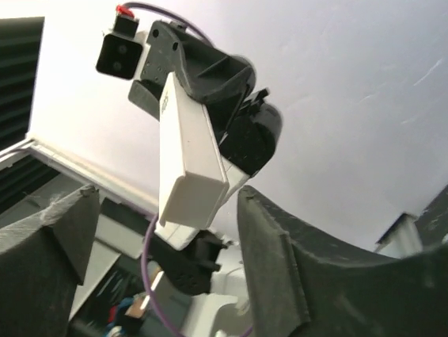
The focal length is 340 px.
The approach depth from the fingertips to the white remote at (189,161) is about 14 millimetres.
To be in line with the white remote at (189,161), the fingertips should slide 11 millimetres to the right.
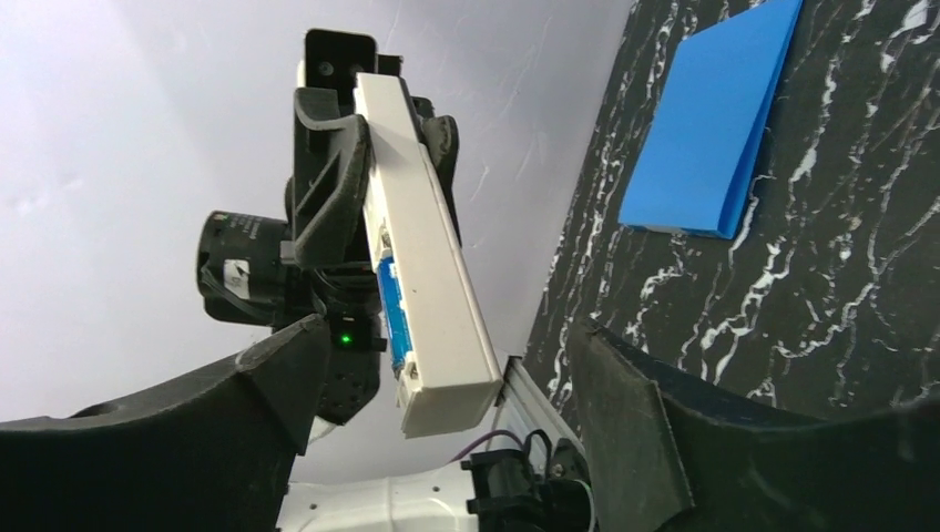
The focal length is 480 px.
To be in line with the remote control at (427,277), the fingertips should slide 4 millimetres to the left.
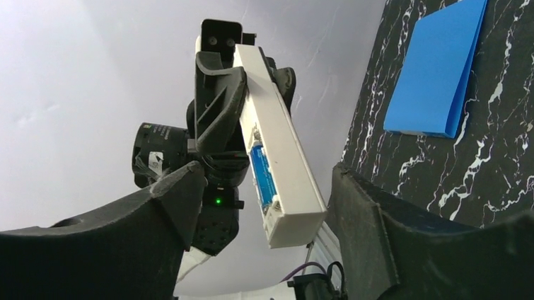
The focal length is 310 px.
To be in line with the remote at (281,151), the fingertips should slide 8 millimetres to the right.
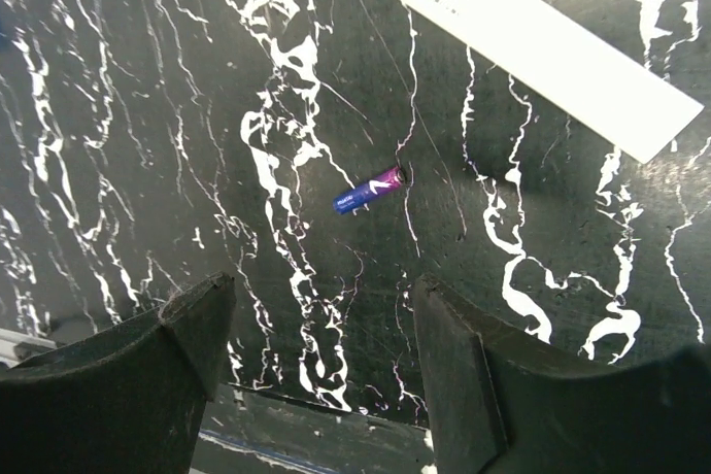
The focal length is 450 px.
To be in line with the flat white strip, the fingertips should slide 95 millimetres to the right.
